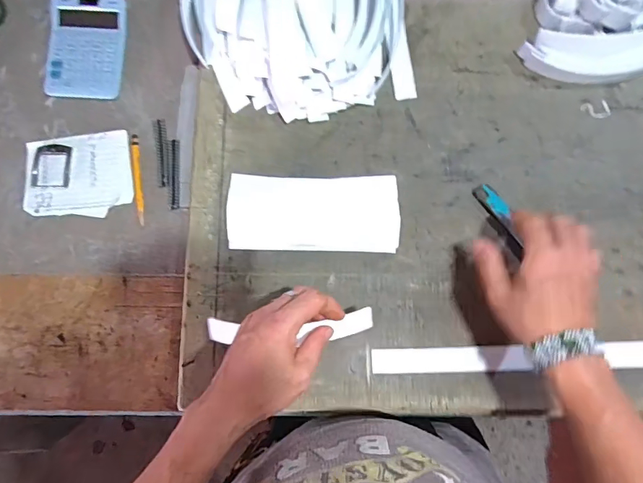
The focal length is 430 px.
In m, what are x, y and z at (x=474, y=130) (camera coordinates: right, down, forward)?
(0.187, -0.135, 0.521)

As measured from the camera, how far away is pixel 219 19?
51.0 centimetres

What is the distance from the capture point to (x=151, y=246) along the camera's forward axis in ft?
1.710

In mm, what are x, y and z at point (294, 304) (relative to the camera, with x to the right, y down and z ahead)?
(-24, 55, 372)

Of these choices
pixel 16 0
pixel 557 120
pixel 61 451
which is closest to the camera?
pixel 557 120

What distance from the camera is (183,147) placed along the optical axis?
539mm

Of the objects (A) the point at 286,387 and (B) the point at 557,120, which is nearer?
(A) the point at 286,387

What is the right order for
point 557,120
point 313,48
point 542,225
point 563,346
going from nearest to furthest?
point 563,346 → point 542,225 → point 313,48 → point 557,120

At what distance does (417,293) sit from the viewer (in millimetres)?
484

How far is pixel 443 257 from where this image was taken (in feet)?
1.607

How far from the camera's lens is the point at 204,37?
52.9 cm

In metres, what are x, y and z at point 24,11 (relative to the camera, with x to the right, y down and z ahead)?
(-0.405, -0.313, 0.581)

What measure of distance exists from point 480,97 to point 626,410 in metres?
0.369

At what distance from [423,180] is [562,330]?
22.5 centimetres

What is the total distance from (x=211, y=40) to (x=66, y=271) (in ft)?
1.091

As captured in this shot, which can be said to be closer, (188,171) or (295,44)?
(295,44)

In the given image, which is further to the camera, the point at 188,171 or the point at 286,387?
the point at 188,171

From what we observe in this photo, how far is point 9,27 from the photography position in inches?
22.77

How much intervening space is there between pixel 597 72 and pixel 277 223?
42.9 centimetres

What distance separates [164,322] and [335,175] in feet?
0.885

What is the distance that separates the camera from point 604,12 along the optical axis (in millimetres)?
487

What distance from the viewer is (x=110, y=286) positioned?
513 mm

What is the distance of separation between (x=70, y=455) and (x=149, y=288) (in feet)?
3.391
